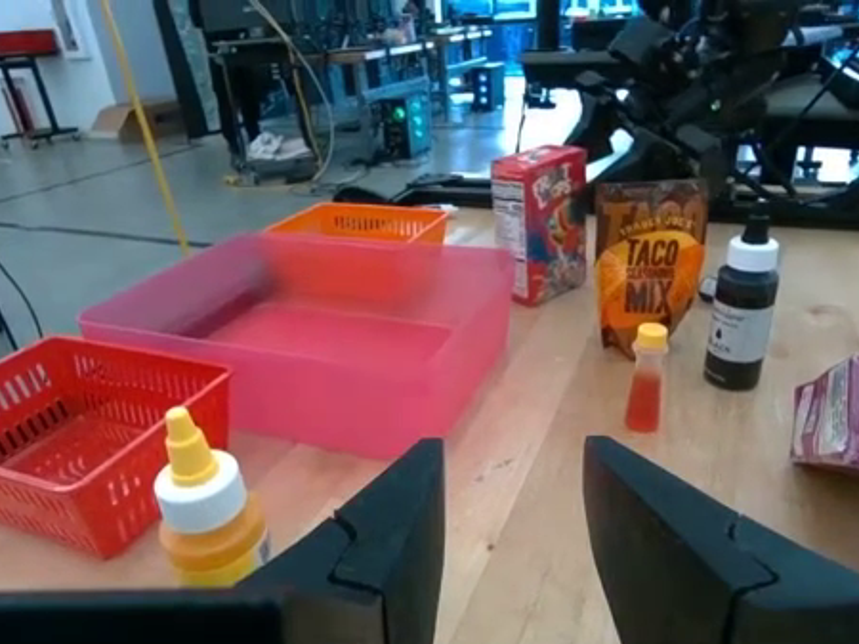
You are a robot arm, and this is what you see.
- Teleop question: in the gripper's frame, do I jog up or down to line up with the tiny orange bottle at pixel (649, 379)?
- down
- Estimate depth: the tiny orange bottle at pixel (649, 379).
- 35.3 cm
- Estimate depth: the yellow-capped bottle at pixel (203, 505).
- 19.6 cm
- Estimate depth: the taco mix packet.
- 41.8 cm
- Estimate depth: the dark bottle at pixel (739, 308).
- 37.3 cm
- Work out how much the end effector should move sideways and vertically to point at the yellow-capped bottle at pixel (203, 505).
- 9.0 cm left, 5.8 cm down
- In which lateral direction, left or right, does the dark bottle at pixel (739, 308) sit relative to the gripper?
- right
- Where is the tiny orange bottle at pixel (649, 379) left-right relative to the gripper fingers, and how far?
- 10.1 cm right
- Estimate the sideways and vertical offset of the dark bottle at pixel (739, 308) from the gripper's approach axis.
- 16.2 cm right, 4.8 cm down
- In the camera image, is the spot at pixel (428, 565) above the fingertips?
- no
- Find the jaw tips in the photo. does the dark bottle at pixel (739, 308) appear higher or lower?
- higher
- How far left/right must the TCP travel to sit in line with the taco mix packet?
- 12.2 cm right
